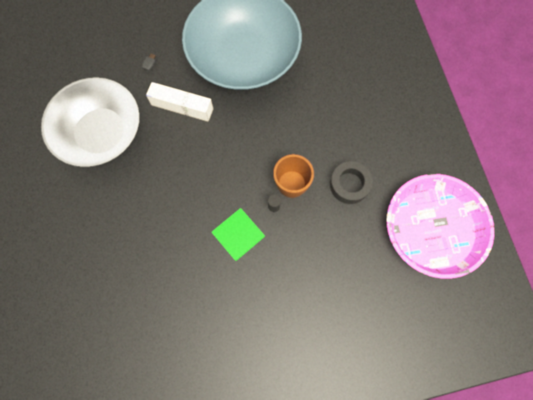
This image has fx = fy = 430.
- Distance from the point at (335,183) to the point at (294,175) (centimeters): 5.5
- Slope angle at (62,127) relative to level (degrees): 45
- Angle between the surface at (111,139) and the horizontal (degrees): 0
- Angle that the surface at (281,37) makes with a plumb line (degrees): 52
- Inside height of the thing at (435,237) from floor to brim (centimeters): 2.0
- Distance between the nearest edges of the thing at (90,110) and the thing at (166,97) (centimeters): 1.7
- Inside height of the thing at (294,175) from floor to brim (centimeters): 4.0
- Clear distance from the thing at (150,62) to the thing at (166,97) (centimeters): 3.6
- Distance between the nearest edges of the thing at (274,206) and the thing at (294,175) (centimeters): 0.7
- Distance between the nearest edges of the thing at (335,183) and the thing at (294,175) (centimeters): 2.7
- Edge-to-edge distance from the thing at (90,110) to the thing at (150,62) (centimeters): 5.4
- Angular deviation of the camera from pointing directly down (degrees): 16
